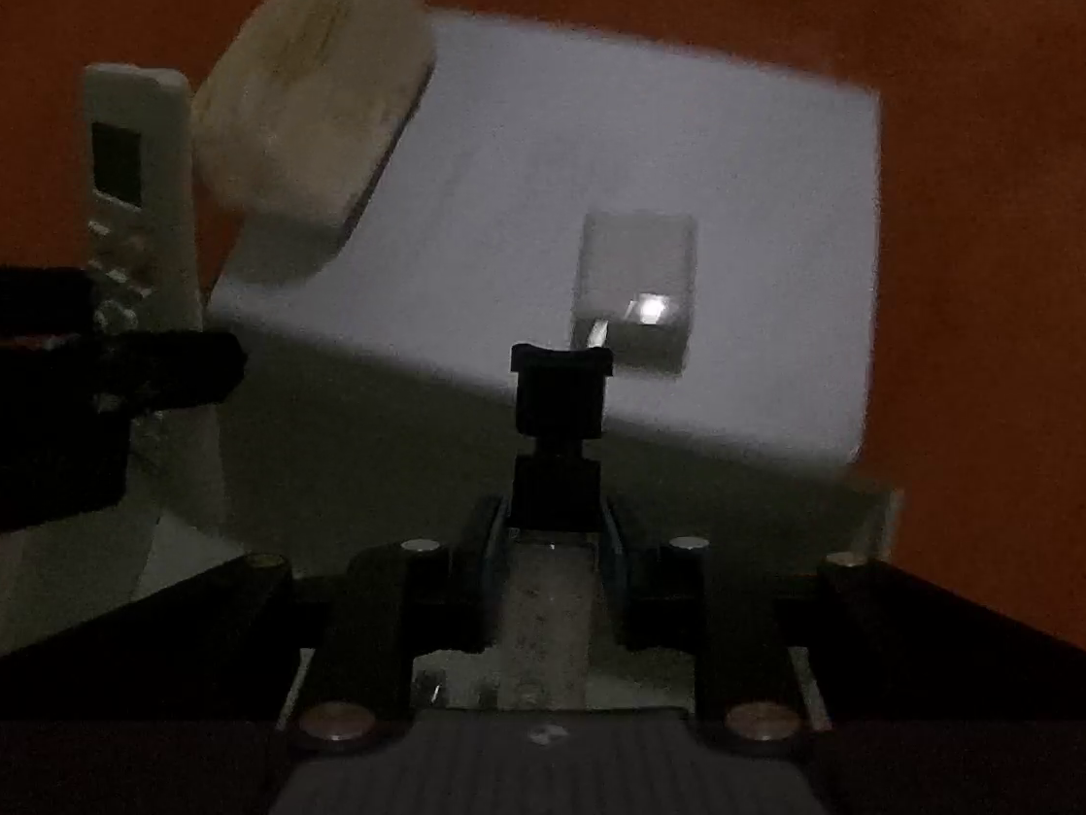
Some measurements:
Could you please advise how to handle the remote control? Gently, without pressing its buttons.
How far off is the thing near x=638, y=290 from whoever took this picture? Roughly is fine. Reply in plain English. The thing near x=638, y=290 is at a depth of 0.35 m.
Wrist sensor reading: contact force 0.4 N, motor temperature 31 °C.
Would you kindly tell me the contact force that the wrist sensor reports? The wrist sensor reports a contact force of 0.4 N.
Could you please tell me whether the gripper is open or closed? Partly closed, around an object.
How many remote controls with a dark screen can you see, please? One.
